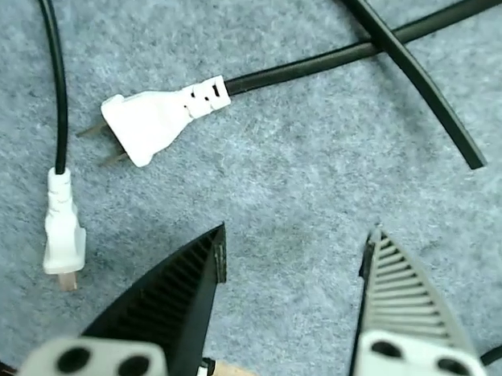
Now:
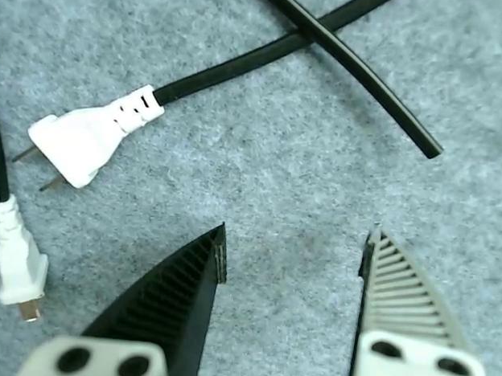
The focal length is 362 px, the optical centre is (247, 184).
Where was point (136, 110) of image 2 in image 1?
[206, 98]
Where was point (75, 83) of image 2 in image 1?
[147, 66]
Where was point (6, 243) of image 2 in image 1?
[56, 214]
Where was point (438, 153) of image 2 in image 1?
[481, 164]
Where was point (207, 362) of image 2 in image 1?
[221, 344]
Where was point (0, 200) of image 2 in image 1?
[56, 172]
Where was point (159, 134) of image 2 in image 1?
[219, 122]
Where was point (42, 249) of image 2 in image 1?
[81, 223]
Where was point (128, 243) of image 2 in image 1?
[168, 223]
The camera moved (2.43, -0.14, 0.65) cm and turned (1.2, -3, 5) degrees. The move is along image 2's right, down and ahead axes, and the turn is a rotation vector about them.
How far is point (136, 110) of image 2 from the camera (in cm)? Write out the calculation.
In image 1: (206, 98)
Lens distortion: small
With the camera's turn undone = (206, 98) rotated by (-1.2, 3, -5) degrees = (218, 109)
Shift in x = 218 - 136 = 82 px
Pixels from centre = 218 - 247 = -29 px
Depth = (focal length * move right - pixels from centre * move ahead) / shift = (362 * 2.43 - (-29) * 0.65) / 82 = (879.66 - (-18.85)) / 82 = 898.51 / 82 = 11.0 cm
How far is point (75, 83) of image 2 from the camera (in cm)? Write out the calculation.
In image 1: (147, 66)
Lens distortion: small
With the camera's turn undone = (147, 66) rotated by (-1.2, 3, -5) degrees = (158, 84)
Shift in x = 158 - 75 = 83 px
Pixels from centre = 158 - 247 = -89 px
Depth = (focal length * move right - pixels from centre * move ahead) / shift = (362 * 2.43 - (-89) * 0.65) / 83 = (879.66 - (-57.85)) / 83 = 937.51 / 83 = 11.3 cm
